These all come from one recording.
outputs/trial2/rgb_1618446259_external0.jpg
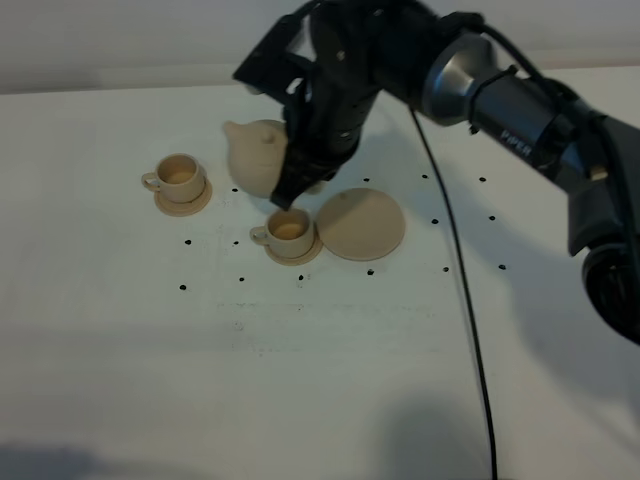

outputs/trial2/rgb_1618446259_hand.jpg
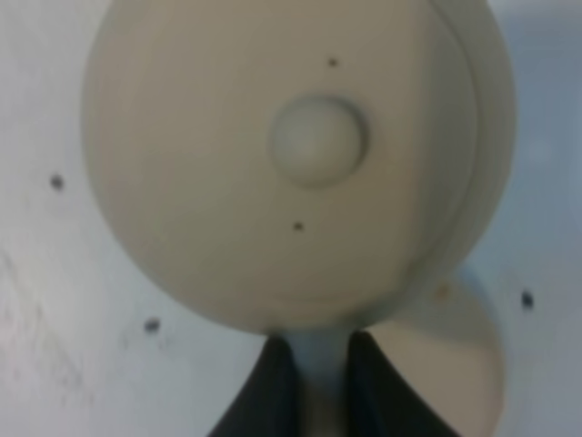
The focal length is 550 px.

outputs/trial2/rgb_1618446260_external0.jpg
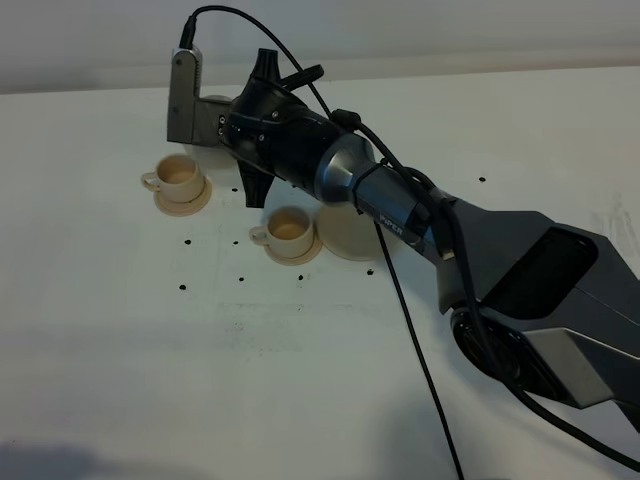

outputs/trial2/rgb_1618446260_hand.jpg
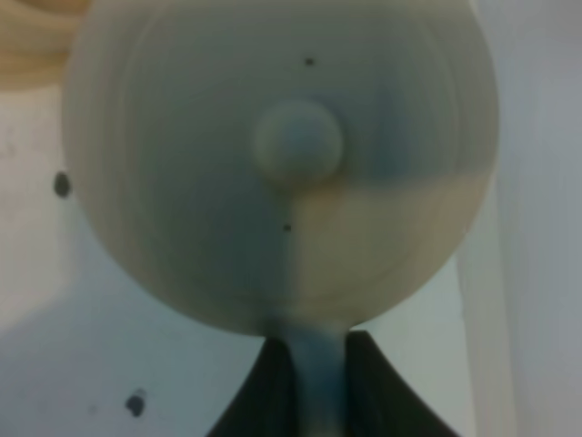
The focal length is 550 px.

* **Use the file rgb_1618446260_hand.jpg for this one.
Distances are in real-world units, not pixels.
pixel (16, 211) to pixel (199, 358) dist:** 87mm
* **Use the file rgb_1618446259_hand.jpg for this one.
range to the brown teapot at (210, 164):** 161mm
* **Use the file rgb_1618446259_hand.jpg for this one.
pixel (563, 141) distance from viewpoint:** 256mm
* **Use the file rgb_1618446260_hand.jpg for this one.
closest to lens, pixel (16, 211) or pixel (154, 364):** Pixel (16, 211)
